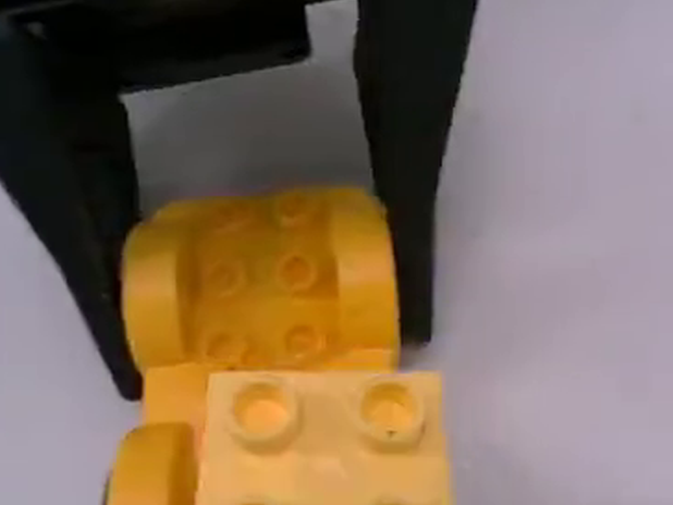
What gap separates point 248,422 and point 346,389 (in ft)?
0.045

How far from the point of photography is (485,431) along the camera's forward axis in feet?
0.519

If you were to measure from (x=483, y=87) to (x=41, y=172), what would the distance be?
12.6 centimetres

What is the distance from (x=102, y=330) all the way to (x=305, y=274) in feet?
0.146

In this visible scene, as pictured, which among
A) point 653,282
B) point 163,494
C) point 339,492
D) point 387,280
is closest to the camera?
point 339,492

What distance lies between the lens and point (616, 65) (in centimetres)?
21.2

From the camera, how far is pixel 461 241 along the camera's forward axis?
0.184 metres

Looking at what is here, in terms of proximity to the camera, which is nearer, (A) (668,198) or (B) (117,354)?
(B) (117,354)

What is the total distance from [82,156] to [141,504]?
67 mm

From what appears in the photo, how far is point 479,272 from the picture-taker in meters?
0.179

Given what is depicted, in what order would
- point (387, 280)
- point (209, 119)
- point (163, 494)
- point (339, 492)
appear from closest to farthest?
point (339, 492), point (163, 494), point (387, 280), point (209, 119)

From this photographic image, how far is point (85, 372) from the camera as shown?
0.559 ft

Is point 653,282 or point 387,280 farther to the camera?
point 653,282

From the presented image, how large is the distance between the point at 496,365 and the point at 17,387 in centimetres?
11.3

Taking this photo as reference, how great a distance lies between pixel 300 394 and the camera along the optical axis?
96mm

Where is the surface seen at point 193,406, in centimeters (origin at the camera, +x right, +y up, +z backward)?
(-2.9, -3.1, -14.4)

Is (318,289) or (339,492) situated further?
(318,289)

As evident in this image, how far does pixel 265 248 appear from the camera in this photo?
15.8 cm

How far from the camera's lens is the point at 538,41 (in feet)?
0.718

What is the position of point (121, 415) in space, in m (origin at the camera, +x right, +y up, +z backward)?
(-0.050, -0.038, -0.164)

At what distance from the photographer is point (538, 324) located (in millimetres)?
171

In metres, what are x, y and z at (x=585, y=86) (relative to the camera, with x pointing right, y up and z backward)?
(0.070, 0.046, -0.209)

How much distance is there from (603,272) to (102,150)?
12.0cm
